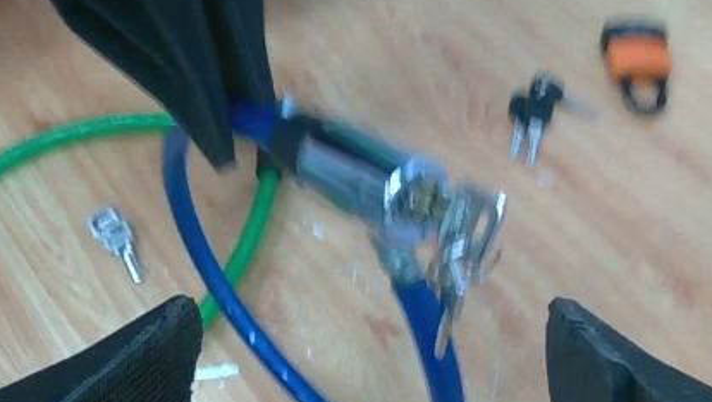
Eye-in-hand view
Q1. Find the depth of the spot at pixel column 79, row 395. (Unit: cm)
A1. 9.5 centimetres

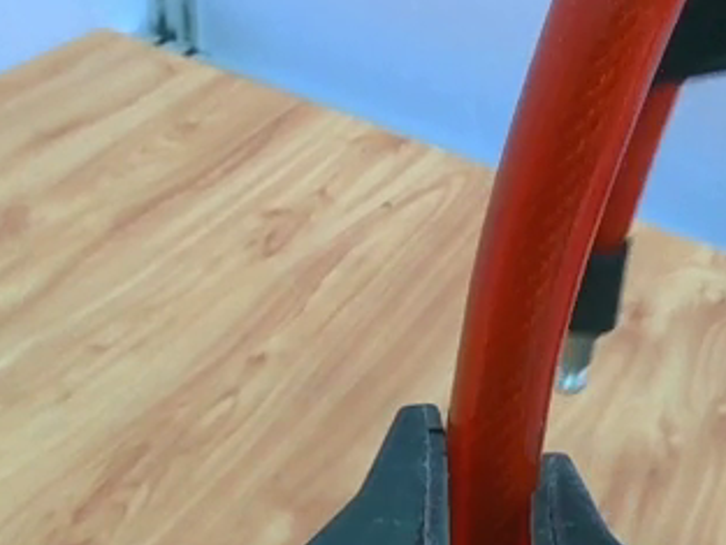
Q2. Find the depth of the spot at pixel column 70, row 311. (Unit: cm)
A2. 58.0 centimetres

